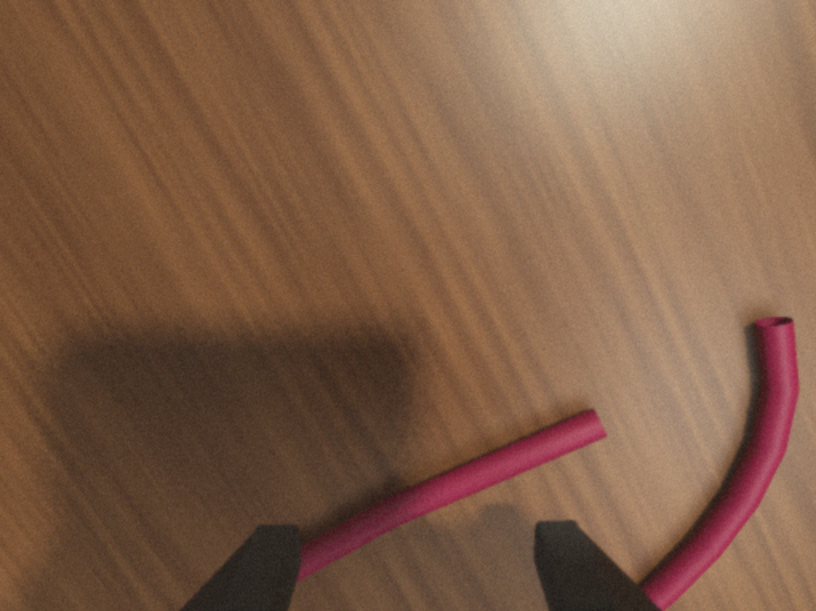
| end-effector offset to the point at (664, 271) | right 4.8 cm; up 4.3 cm; forward 2.4 cm |
| jaw tip to the point at (197, 381) distance | 5.7 cm |
| forward gap from fingertips along the gripper's pointing direction to the point at (240, 74) | 2.9 cm |
